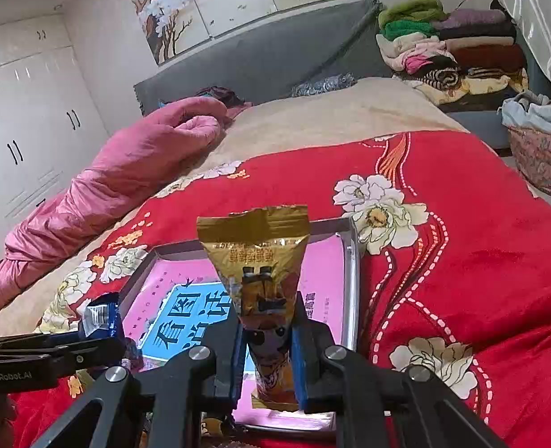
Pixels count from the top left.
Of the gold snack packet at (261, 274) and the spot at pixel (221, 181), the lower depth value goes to the gold snack packet at (261, 274).
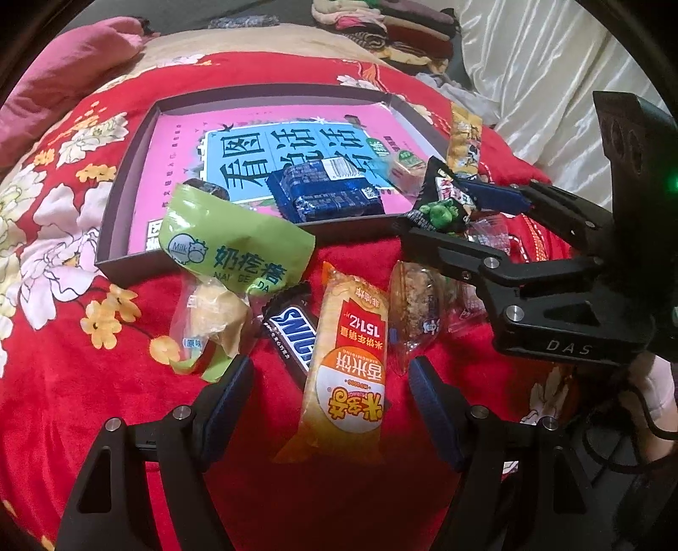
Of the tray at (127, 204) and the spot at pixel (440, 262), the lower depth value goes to the spot at pixel (440, 262).
